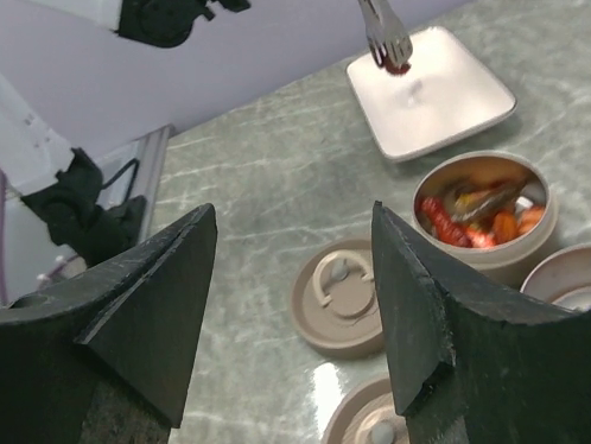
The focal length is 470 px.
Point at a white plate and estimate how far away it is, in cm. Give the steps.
Location: (447, 99)
Endpoints: (366, 117), (484, 66)
Size in pixels = sqrt((484 - 366)^2 + (117 - 66)^2) = 129 px
True size ≈ 15.2 cm
Depth = focal length * true size / size in pixels = 470 * 15.2 / 129 = 55.4 cm
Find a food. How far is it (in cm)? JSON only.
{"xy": [471, 215], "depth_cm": 40.6}
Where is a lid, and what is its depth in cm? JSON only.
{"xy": [335, 304], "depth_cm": 40.8}
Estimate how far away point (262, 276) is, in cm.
49.1
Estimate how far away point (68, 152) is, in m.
0.545
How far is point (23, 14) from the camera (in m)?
0.716
